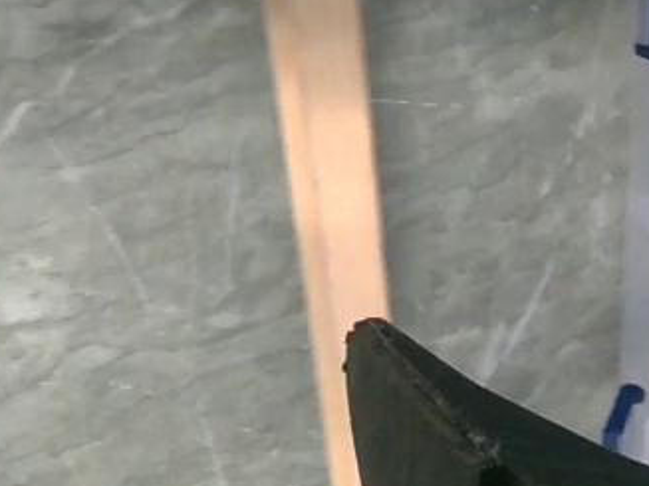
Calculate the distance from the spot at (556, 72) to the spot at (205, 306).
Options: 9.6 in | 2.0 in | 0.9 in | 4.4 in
4.4 in
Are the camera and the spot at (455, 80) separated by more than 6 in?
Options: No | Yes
Yes
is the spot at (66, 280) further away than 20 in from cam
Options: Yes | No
No
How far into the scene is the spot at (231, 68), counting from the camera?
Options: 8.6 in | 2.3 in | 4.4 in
8.6 in
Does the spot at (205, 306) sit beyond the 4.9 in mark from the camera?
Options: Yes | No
Yes
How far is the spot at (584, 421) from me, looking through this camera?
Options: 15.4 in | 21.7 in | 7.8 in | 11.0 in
11.0 in
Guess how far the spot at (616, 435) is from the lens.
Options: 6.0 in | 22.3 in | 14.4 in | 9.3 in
9.3 in
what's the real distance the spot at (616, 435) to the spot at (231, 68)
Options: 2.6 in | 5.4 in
5.4 in
